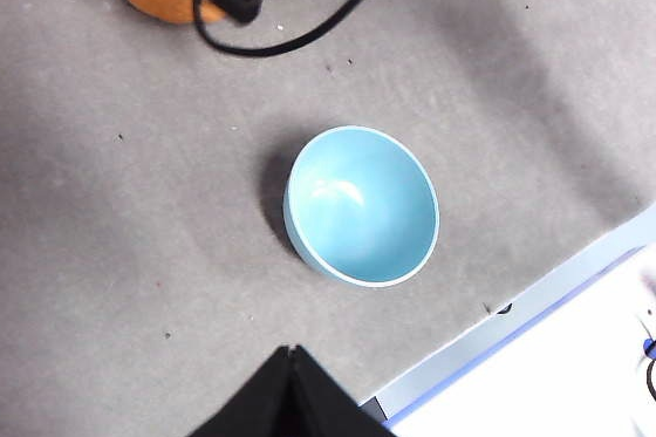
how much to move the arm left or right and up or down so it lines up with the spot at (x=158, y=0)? Slide 9.6 centimetres to the left and 10.9 centimetres up.
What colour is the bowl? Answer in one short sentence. The bowl is light blue.
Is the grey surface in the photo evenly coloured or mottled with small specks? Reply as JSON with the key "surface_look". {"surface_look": "mottled with small specks"}
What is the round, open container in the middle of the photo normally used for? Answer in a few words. Holding or serving food
